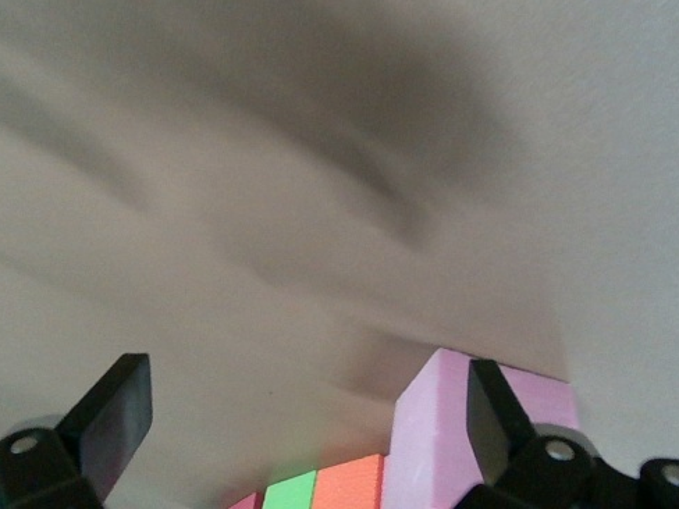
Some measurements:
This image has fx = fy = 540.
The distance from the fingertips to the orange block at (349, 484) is 187mm.
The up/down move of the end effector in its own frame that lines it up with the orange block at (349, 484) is 127mm down.
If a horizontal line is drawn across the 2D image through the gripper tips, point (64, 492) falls below it.
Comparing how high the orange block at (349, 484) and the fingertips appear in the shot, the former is lower.
